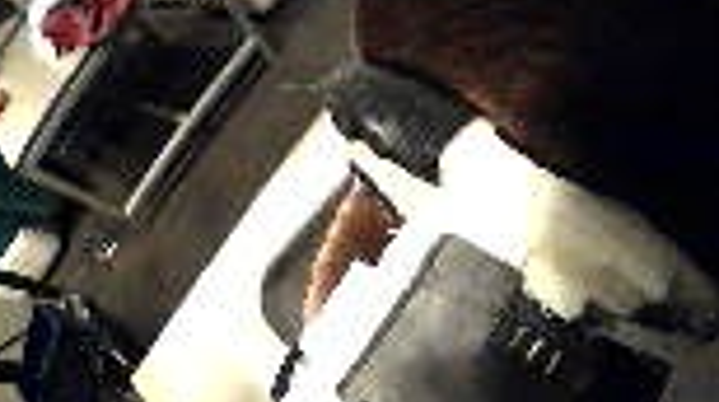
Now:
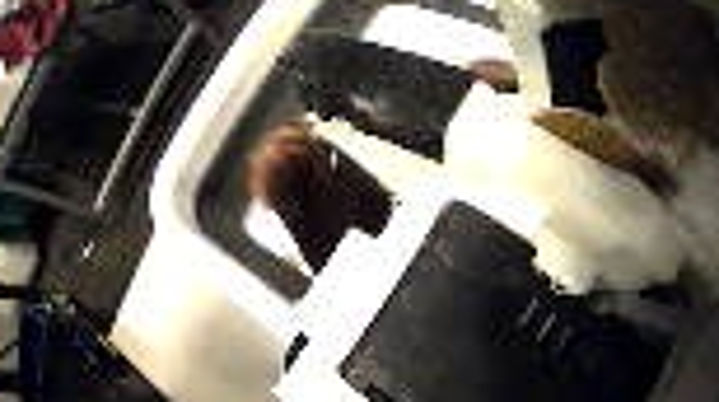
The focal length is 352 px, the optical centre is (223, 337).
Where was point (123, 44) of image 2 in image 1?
[178, 46]
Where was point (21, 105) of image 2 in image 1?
[66, 94]
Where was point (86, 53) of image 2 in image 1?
[139, 50]
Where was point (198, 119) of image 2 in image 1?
[283, 191]
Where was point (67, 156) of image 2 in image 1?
[103, 150]
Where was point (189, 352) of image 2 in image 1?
out of view
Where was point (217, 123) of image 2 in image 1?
[302, 200]
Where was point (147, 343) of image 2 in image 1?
[171, 396]
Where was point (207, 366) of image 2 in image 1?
out of view
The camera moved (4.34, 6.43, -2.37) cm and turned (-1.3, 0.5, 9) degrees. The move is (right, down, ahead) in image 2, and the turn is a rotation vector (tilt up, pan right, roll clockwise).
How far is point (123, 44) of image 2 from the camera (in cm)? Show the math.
In image 1: (178, 46)
Lens distortion: too large to triangulate
Depth ~ 161.5 cm
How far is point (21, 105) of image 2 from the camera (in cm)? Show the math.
In image 1: (66, 94)
Lens distortion: too large to triangulate
Depth ~ 91.2 cm
